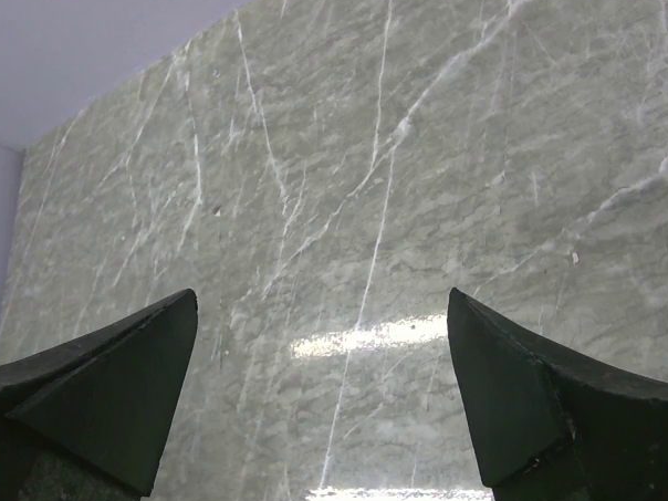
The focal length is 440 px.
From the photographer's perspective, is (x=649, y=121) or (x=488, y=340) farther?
(x=649, y=121)

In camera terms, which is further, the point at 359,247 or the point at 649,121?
the point at 359,247

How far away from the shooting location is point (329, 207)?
0.422 meters

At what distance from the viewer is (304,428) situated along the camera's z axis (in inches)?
15.03

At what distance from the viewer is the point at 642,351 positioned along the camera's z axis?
272 millimetres

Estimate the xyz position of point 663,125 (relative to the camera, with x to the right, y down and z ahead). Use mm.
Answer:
(225, -86, 293)

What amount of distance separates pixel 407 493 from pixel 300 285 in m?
0.196

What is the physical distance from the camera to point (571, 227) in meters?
0.308

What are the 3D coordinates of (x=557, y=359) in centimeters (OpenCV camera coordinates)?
(4.5, 2.2, 8.6)

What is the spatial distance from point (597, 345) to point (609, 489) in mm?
259

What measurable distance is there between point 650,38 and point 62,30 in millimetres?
687

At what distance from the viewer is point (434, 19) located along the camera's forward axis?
409mm

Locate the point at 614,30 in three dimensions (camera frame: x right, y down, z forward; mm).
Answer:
(212, -166, 323)

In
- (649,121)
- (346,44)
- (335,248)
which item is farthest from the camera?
(346,44)

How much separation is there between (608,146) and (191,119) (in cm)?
47.4

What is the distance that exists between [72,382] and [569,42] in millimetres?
397

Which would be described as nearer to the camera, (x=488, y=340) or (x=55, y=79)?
(x=488, y=340)

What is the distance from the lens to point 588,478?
0.222ft

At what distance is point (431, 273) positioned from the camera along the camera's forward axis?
35.4cm

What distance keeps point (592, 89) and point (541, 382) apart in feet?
1.056

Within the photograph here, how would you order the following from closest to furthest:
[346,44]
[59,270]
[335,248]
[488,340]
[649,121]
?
[488,340] → [649,121] → [335,248] → [346,44] → [59,270]

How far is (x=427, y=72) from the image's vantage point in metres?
0.400

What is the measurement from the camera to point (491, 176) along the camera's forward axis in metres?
0.347
